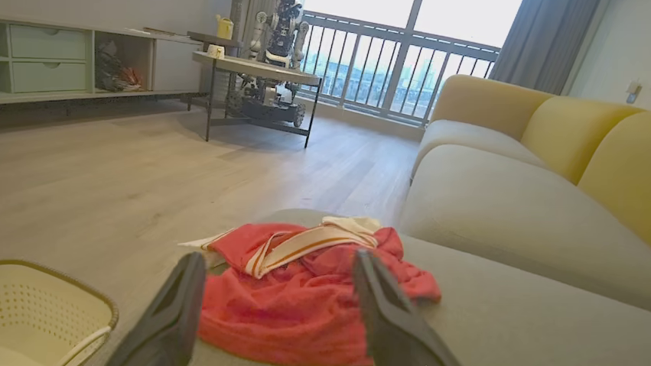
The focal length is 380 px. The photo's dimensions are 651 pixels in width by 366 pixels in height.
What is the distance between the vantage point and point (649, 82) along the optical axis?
2081 mm

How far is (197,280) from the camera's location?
0.090 metres

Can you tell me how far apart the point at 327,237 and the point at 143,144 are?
5.971ft

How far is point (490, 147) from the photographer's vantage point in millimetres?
1930

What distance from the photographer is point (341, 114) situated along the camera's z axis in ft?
13.839

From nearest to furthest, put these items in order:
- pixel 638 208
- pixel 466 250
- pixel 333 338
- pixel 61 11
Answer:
1. pixel 333 338
2. pixel 466 250
3. pixel 638 208
4. pixel 61 11

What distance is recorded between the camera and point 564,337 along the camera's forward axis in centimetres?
39.7

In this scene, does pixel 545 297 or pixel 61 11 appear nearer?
pixel 545 297

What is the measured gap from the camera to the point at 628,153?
4.530ft

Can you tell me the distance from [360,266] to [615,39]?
132.88 inches

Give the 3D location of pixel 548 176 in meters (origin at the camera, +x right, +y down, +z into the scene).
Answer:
(0.833, -0.020, 1.516)

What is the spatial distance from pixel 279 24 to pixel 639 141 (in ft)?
7.851

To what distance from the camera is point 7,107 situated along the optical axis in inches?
75.10

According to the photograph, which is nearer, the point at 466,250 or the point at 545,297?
the point at 545,297

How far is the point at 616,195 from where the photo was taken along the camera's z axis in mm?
1330

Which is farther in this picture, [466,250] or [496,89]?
[496,89]

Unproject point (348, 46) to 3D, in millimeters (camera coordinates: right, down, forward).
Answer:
(231, -1434, 4236)

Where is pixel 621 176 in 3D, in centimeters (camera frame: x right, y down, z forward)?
(97.9, -1.6, 135.3)

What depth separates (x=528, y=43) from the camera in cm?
356.2

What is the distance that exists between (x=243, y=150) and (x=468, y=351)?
2027 mm

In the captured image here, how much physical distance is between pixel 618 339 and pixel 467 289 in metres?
0.160

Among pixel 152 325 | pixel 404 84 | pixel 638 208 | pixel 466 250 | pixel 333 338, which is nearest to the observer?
pixel 152 325

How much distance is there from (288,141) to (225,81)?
0.952 meters
